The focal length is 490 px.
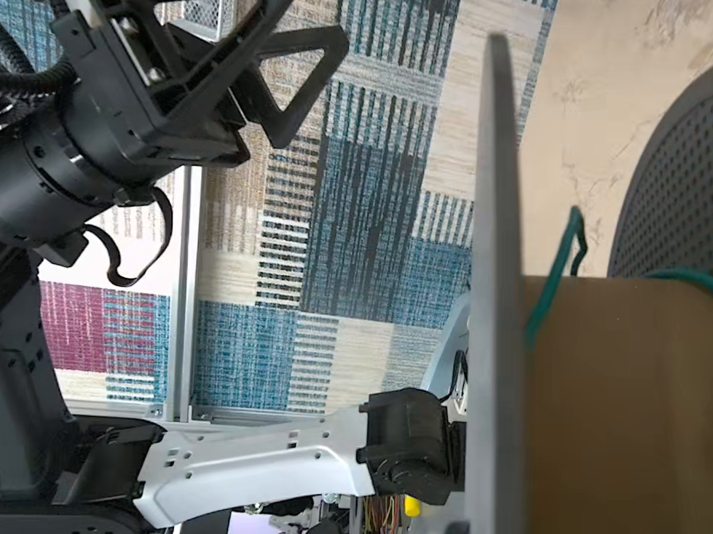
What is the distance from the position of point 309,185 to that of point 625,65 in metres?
0.448

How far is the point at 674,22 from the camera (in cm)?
29.9

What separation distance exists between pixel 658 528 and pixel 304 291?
0.692 metres

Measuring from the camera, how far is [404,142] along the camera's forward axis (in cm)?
68.0

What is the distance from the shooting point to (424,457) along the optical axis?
425 mm

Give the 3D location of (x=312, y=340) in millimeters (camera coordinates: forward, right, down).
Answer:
(807, -59, 107)

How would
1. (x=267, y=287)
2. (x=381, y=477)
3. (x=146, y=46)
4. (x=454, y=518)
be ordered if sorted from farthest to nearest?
(x=267, y=287) → (x=454, y=518) → (x=381, y=477) → (x=146, y=46)

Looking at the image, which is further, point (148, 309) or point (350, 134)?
point (148, 309)

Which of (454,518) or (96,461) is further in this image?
(454,518)

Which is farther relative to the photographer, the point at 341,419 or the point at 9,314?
the point at 341,419

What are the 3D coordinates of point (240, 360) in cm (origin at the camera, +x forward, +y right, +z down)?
(82.1, -16.5, 13.4)

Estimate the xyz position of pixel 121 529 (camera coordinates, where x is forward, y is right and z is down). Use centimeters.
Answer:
(46.2, -18.2, 20.2)

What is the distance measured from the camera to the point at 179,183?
69.4 centimetres

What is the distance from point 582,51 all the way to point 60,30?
1.323ft

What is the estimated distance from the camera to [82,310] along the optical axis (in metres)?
0.791

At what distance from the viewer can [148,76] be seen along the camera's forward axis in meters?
0.241

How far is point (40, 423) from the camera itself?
1.395ft

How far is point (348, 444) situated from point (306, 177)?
1.220 feet

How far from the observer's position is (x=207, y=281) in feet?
2.528

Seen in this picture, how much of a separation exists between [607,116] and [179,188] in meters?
0.527

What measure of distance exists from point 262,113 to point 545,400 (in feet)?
0.907

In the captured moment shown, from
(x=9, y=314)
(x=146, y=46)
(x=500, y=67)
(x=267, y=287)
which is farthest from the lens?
(x=267, y=287)

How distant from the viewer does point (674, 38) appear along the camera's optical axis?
29.7 centimetres
